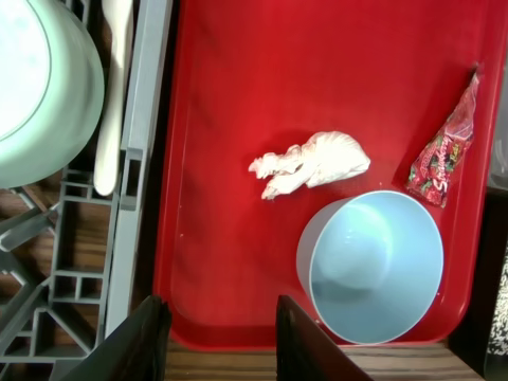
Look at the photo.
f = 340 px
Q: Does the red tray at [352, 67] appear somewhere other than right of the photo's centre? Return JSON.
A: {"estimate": "no"}
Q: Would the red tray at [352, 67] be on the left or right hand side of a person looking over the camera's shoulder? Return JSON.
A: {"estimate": "right"}
